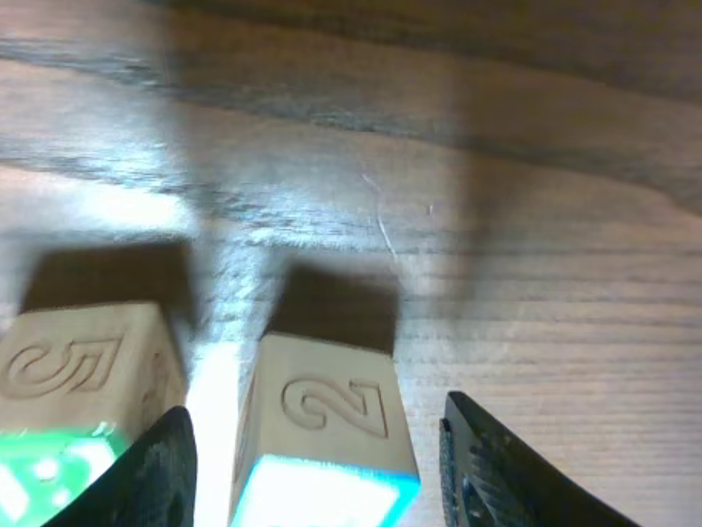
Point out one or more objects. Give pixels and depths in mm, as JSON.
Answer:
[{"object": "blue-topped block", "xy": [323, 423], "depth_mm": 88}, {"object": "green block", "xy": [71, 400], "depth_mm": 77}]

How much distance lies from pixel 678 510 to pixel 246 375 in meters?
0.143

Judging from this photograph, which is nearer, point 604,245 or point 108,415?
point 108,415

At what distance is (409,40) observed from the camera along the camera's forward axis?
7.5cm

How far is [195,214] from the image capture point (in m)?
0.088

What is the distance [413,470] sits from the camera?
0.087m

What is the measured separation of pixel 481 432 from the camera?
78 millimetres

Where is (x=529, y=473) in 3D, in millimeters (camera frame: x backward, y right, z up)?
(-66, 23, -27)

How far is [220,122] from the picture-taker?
0.079 meters

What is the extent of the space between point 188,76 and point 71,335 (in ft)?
0.170

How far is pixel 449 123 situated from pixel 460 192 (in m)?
0.013

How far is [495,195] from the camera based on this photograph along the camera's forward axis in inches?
3.63

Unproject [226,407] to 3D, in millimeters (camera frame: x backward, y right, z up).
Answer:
(-117, -30, -35)

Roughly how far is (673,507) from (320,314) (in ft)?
0.444

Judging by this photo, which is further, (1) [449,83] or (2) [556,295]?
(2) [556,295]

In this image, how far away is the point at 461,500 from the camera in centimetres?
8.8

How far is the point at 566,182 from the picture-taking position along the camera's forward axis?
92 millimetres
